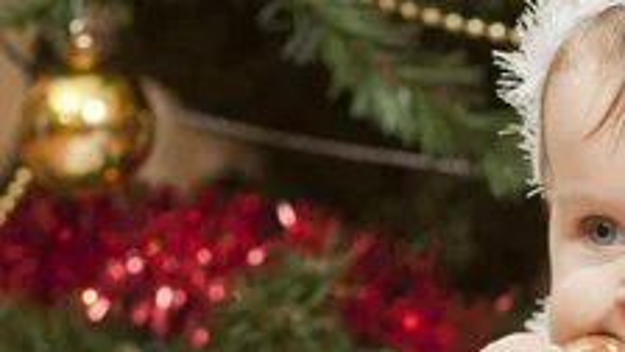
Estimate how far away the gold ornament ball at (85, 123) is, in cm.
144.8
